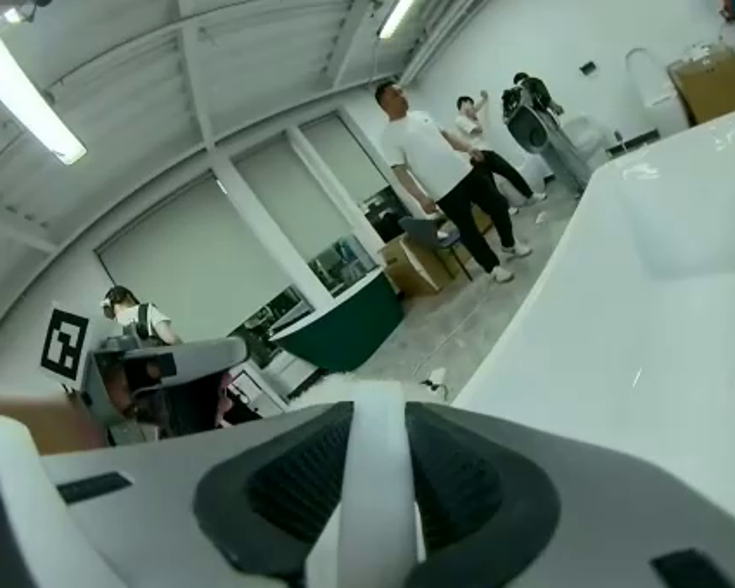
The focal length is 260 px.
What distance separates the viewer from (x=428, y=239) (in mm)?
2243

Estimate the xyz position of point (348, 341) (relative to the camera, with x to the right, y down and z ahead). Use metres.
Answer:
(-0.166, 0.415, 2.270)

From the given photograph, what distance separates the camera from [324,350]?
2.252m

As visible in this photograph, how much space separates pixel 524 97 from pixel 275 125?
8.598ft

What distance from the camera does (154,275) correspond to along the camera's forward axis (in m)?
2.339

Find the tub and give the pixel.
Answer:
[728,286]

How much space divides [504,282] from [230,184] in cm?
276.7

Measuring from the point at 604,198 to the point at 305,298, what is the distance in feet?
8.708

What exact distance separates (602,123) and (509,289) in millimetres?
2510

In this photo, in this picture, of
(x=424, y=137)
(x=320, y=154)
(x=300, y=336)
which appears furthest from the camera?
(x=320, y=154)

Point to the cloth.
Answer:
(370,504)

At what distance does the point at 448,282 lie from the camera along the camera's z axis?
8.357 ft

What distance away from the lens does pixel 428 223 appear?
2.074 meters

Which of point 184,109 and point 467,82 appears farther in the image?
point 467,82

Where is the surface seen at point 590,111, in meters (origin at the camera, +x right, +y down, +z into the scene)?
(2.509, -2.043, 1.981)

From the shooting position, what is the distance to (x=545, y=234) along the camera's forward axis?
192.3 cm

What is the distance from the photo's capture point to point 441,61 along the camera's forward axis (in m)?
2.800

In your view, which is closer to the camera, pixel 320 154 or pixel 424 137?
pixel 424 137

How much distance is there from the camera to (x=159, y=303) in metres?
2.357
